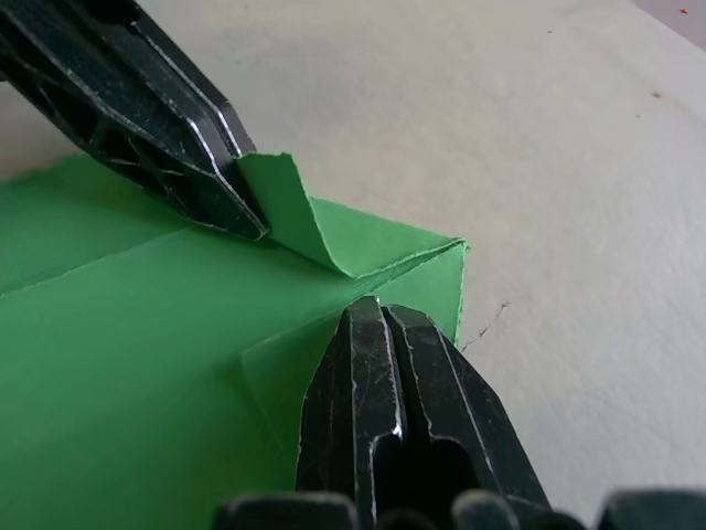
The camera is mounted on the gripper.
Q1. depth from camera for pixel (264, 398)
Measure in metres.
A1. 0.092 metres

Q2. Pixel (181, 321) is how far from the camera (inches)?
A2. 3.9 inches

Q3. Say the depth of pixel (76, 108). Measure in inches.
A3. 3.8 inches

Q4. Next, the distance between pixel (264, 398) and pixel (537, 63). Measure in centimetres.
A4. 17.2 centimetres

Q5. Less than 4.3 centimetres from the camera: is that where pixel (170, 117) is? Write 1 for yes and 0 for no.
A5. 0

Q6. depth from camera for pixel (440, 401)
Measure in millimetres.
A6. 63 millimetres

